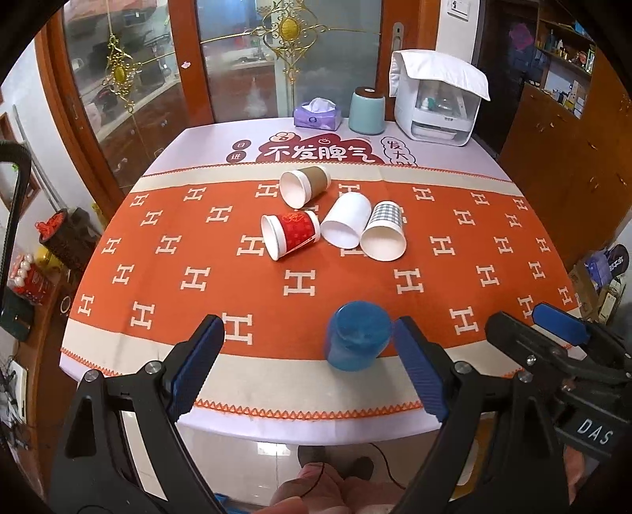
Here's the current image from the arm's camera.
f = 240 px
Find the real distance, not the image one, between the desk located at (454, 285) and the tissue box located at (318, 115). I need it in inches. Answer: 23.9 in
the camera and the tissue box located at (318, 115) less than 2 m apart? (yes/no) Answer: yes
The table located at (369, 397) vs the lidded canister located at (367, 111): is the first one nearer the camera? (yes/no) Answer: yes
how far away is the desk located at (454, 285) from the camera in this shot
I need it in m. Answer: 0.362 m
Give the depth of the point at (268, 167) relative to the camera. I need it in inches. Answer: 22.3 in
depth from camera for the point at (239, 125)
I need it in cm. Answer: 74.4 cm
